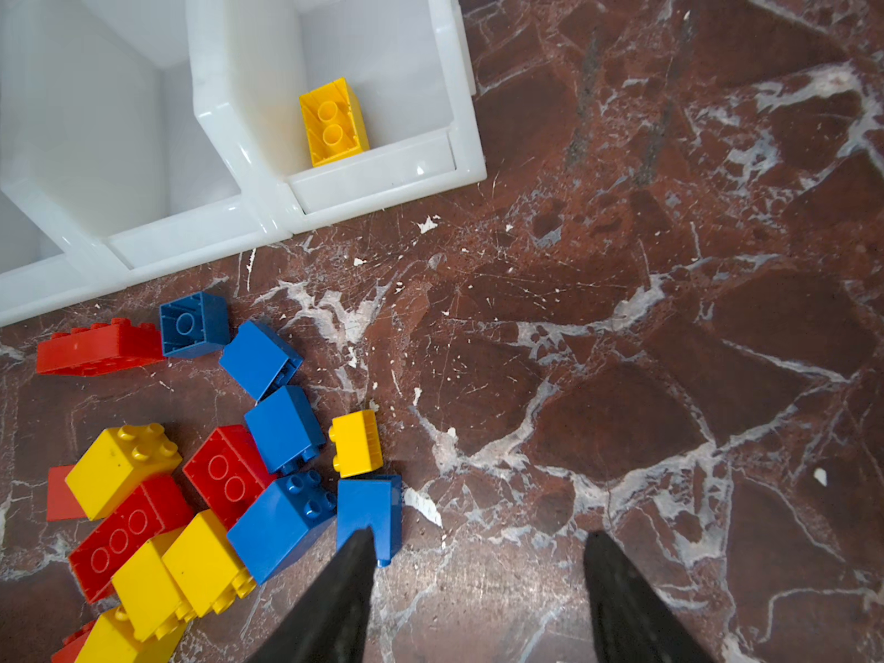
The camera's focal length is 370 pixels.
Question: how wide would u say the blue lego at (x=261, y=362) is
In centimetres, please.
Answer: 4.3

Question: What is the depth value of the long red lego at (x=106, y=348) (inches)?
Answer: 9.2

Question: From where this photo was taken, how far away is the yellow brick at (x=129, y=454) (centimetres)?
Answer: 22.3

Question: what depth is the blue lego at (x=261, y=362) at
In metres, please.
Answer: 0.229

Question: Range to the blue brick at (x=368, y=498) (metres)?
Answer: 0.205

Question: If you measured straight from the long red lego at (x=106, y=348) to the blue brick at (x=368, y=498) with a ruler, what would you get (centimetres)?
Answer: 18.9

